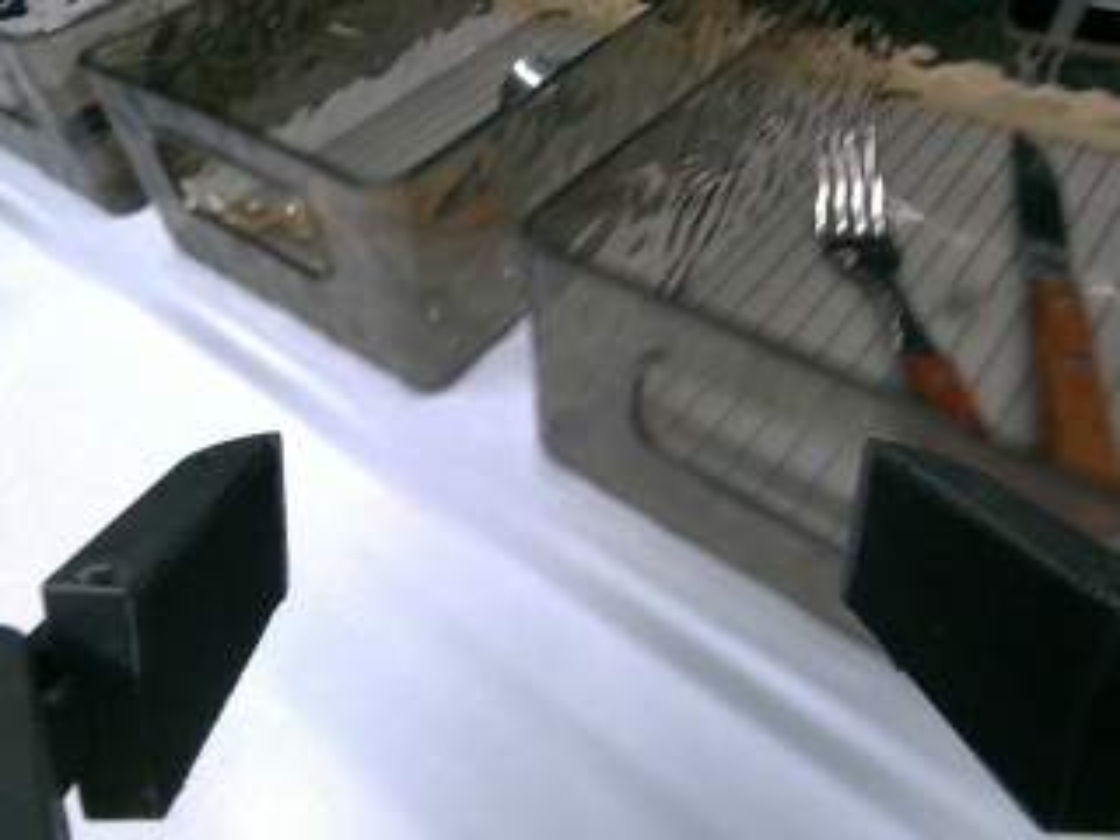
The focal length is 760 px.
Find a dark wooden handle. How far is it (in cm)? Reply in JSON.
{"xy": [1079, 442], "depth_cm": 20.5}
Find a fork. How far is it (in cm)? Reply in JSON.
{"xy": [852, 236], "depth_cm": 26.8}
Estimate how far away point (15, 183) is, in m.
0.360
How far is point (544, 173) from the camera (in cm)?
22.8
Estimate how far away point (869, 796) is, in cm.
15.7
